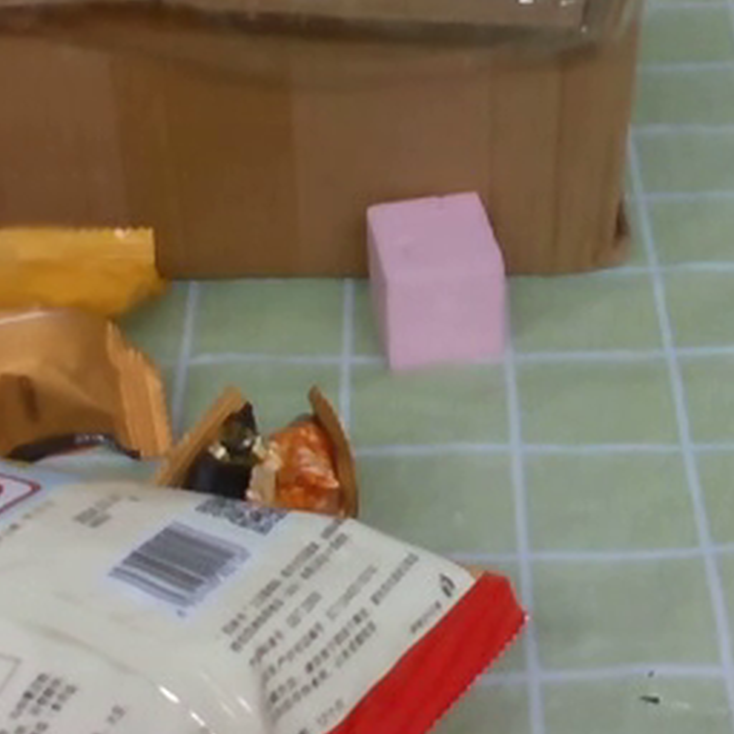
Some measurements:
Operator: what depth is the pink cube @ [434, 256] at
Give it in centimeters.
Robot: That's 51.2 cm.
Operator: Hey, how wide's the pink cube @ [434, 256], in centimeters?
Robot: My estimate is 3.8 cm.
